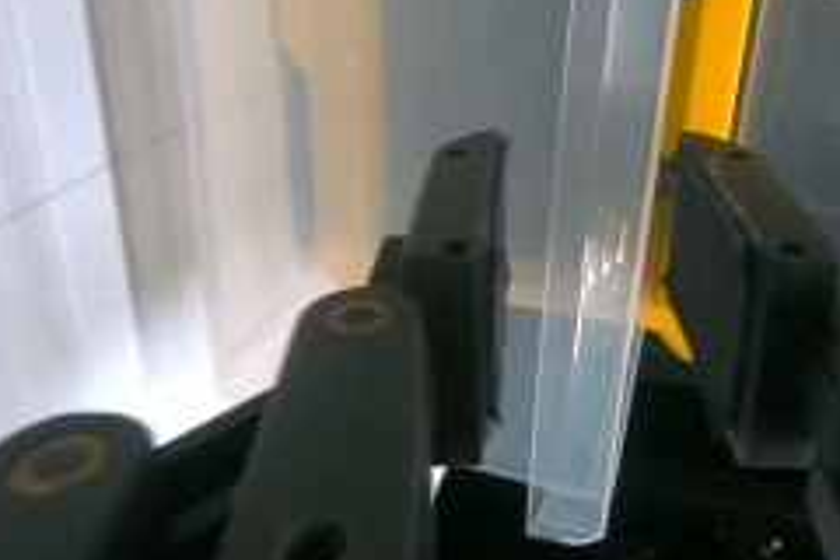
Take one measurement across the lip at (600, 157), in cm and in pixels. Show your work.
Actual size ~ 1.3 cm
Edge pixels: (556, 152), (657, 165)
Apparent size = sqrt((657 - 556)**2 + (165 - 152)**2) = 102 px
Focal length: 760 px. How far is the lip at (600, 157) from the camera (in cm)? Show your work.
Depth = focal length * actual size / apparent size = 760 * 1.3 / 102 = 9.7 cm
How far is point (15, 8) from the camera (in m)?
0.124
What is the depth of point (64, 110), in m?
0.137
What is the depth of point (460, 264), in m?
0.078
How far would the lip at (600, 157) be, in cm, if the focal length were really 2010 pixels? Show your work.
Depth = focal length * actual size / apparent size = 2010 * 1.3 / 102 = 25.6 cm
